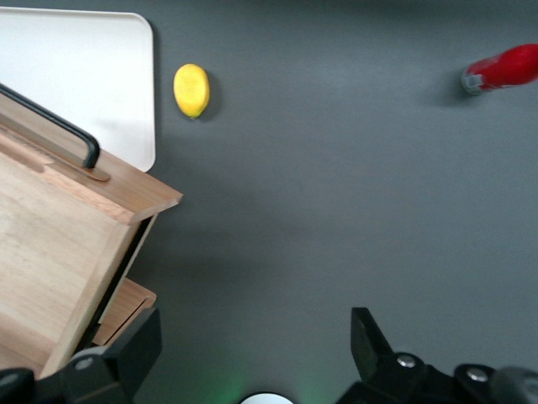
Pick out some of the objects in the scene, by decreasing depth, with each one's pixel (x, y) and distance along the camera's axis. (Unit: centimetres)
- white tray: [94, 71]; 56.1 cm
- yellow lemon: [191, 83]; 52.6 cm
- red bottle: [517, 66]; 42.0 cm
- wooden box: [67, 230]; 39.8 cm

